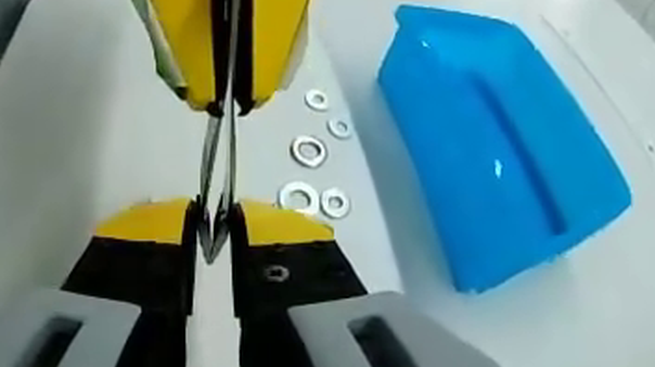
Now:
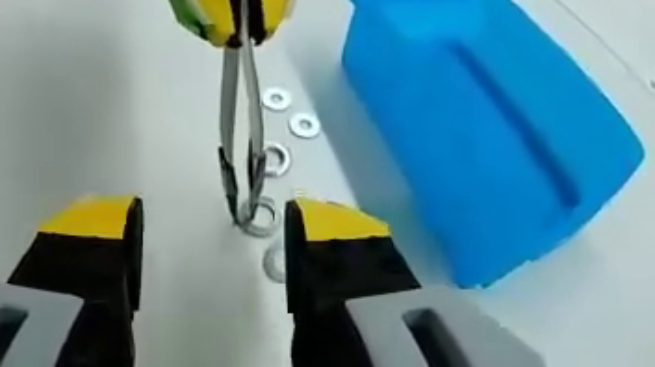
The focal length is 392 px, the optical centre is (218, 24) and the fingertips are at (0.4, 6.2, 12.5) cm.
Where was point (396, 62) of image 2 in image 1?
[425, 85]
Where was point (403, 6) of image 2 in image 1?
[439, 35]
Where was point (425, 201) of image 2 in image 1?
[437, 209]
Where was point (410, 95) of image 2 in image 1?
[440, 113]
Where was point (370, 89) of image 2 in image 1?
[400, 105]
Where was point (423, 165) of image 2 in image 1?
[438, 179]
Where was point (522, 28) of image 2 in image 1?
[540, 73]
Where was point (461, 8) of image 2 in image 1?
[489, 45]
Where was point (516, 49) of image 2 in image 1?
[533, 90]
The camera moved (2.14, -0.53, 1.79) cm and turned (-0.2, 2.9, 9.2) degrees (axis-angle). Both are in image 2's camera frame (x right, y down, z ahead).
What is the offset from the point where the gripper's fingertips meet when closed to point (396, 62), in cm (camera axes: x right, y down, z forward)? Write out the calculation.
In image 1: (425, 85)
Lens distortion: too large to triangulate
Estimated depth ≈ 16.5 cm
Right of the camera ≈ 8.1 cm
Down from the camera ≈ 1.7 cm
From the fingertips = (right, down, depth) − fingertips = (8.1, 1.7, 16.5) − (0.4, 6.2, 12.5) = (7.7, -4.5, 4.0) cm
If I closed now, would that point be between the fingertips? no
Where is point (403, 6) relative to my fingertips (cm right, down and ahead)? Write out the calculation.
In image 1: (439, 35)
Lens distortion: too large to triangulate
Estimated depth ≈ 21.2 cm
Right of the camera ≈ 10.9 cm
Down from the camera ≈ -1.1 cm
From the fingertips = (right, down, depth) − fingertips = (10.9, -1.1, 21.2) − (0.4, 6.2, 12.5) = (10.5, -7.3, 8.7) cm
If I closed now, would that point be between the fingertips? no
